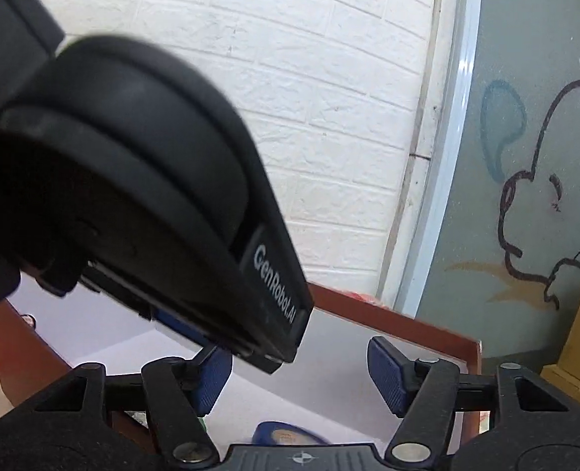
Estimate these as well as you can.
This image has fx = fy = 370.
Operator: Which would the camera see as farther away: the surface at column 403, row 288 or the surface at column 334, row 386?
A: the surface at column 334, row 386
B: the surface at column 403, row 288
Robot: B
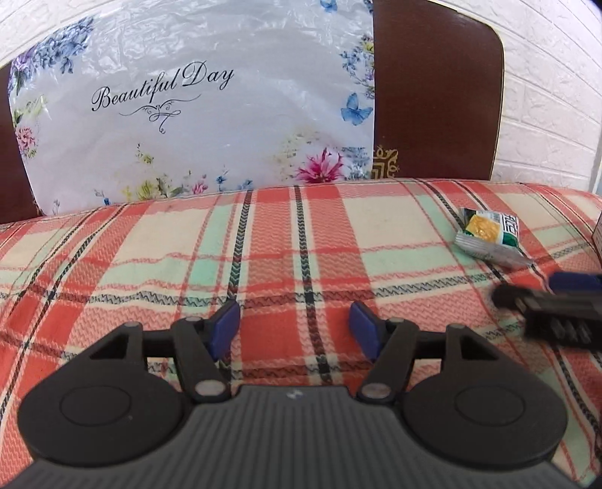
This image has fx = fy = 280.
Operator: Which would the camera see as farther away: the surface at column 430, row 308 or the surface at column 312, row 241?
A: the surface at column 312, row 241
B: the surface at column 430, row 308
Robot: A
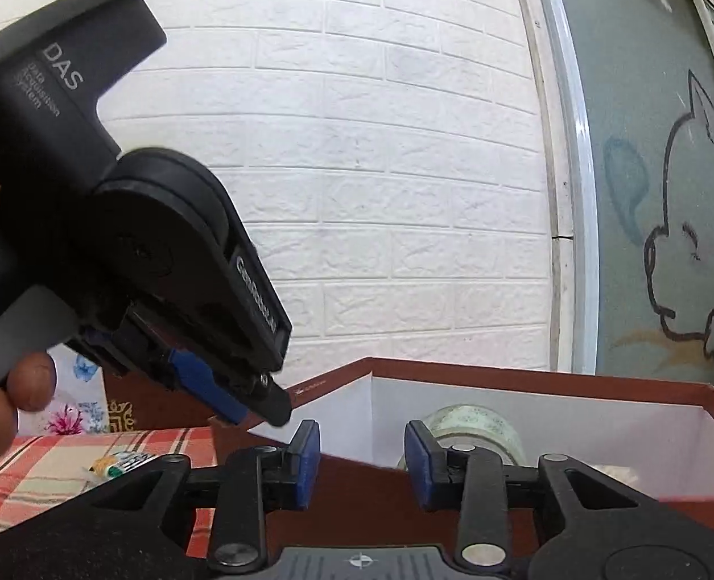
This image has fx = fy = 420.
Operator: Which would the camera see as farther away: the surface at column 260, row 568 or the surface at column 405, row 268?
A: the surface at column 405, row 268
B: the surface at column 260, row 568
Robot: A
